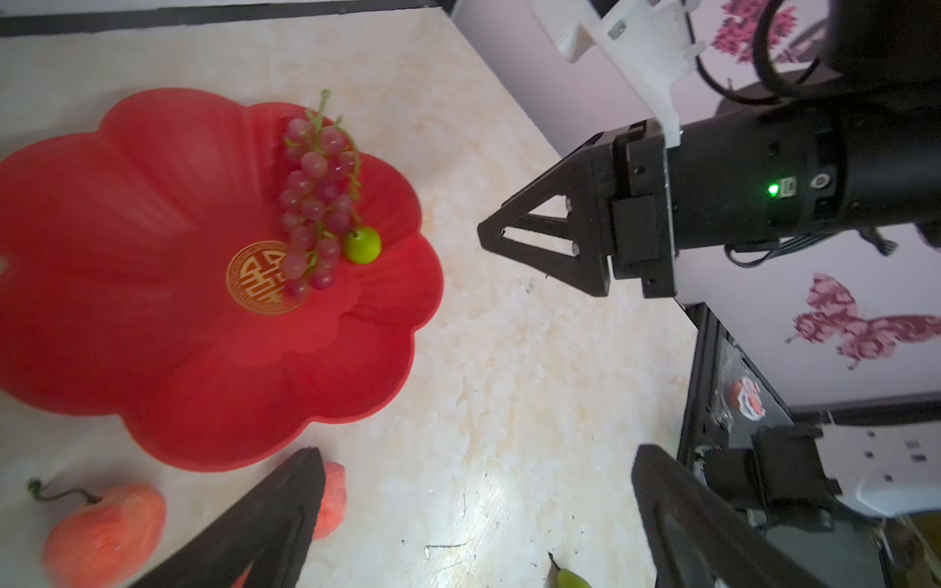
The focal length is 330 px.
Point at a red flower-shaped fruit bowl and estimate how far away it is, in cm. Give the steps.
Position in the image: (152, 329)
Edge pixels: (221, 97), (221, 470)
Span in the image = 470 − 97 = 373 px
Actual span ≈ 24.2 cm
Distance from the camera = focal length × actual span / span in the image = 330 × 24.2 / 373 = 21.4 cm
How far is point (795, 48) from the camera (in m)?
0.411
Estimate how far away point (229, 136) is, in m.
0.258
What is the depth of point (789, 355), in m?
0.608
